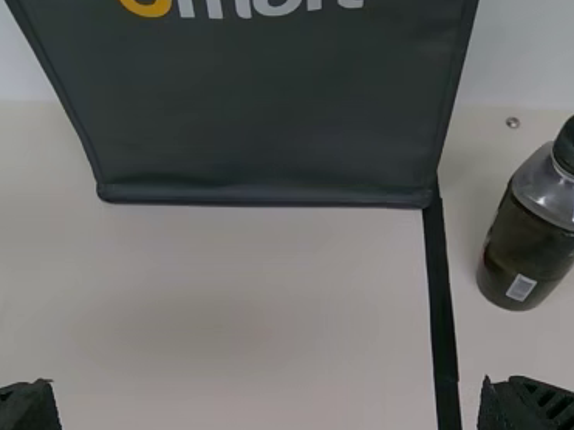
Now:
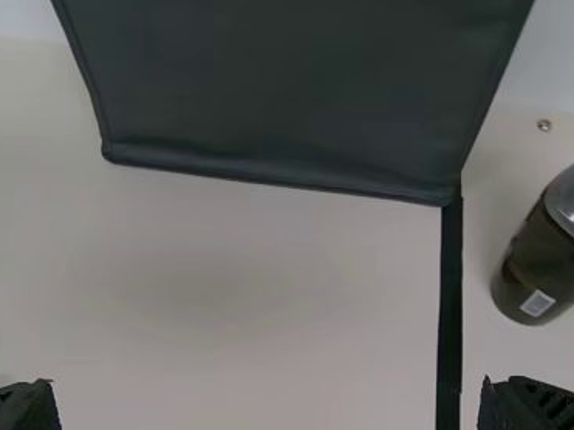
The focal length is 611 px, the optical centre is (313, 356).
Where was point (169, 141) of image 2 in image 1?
[158, 177]
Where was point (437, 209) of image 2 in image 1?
[417, 211]
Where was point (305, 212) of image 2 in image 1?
[293, 229]
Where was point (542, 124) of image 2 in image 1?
[510, 122]
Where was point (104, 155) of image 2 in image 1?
[99, 196]
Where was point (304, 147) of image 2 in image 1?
[284, 168]
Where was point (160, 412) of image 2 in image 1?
[173, 428]
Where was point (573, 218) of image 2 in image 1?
[540, 201]
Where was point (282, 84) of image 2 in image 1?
[256, 111]
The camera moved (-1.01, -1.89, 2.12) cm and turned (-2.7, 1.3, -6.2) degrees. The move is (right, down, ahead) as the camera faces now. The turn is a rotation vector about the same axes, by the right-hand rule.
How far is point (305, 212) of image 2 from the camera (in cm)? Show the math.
In image 1: (293, 229)
Lens distortion: small
Without the rotation = (293, 229) rotated by (2.7, -1.3, 6.2) degrees = (294, 196)
Shift in y = 196 - 212 = -16 px
Pixels from centre = 196 - 356 = -160 px
Depth = (focal length * move down - pixels from centre * move ahead) / shift = (611 * (-1.89) - (-160) * 2.12) / (-16) = (-1154.79 - (-339.2)) / (-16) = -815.59 / (-16) = 51.0 cm
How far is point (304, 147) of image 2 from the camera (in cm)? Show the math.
In image 1: (284, 168)
Lens distortion: small
Without the rotation = (284, 168) rotated by (2.7, -1.3, 6.2) degrees = (292, 133)
Shift in y = 133 - 147 = -14 px
Pixels from centre = 133 - 356 = -223 px
Depth = (focal length * move down - pixels from centre * move ahead) / shift = (611 * (-1.89) - (-223) * 2.12) / (-14) = (-1154.79 - (-472.76)) / (-14) = -682.03 / (-14) = 48.7 cm
